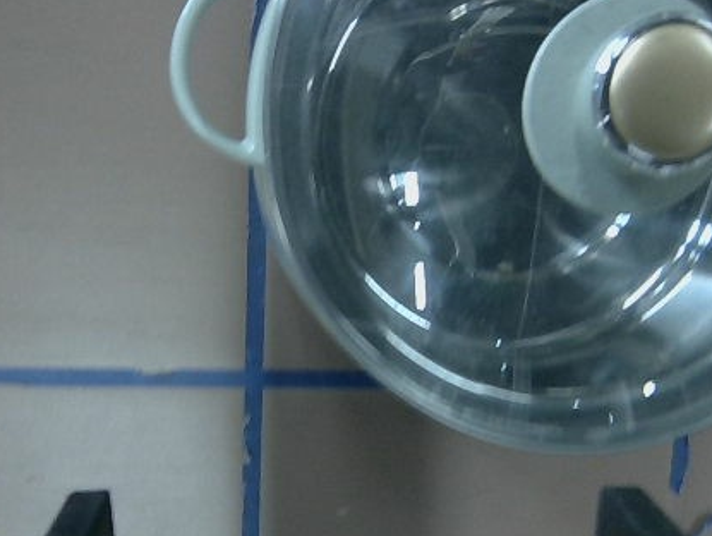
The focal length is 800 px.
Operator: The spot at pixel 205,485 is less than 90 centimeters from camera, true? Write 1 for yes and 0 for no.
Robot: 1
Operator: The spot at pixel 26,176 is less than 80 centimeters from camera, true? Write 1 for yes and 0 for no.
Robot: 1
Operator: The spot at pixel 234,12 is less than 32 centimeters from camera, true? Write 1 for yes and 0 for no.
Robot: 0
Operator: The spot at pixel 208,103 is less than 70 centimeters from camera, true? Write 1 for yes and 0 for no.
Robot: 1
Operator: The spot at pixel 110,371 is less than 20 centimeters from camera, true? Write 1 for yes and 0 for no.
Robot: 0
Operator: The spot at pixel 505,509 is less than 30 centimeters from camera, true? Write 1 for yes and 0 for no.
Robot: 0
